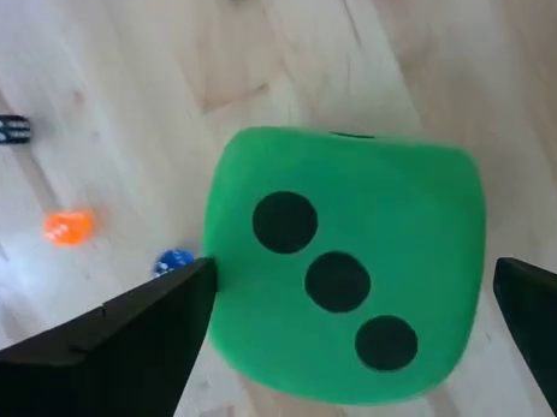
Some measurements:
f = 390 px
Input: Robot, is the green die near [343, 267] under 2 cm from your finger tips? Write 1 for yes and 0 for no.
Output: 1
